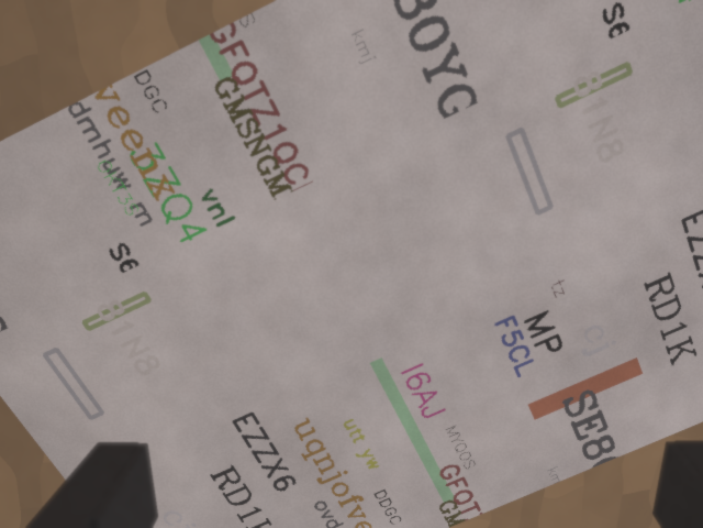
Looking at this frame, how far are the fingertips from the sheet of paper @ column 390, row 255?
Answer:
4.4 inches
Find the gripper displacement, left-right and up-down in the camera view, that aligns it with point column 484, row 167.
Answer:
right: 1.3 inches, up: 1.5 inches
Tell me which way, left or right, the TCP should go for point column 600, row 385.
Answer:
right
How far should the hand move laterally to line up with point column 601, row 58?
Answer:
right: 2.7 inches
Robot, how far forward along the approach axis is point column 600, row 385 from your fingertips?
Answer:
4.4 inches
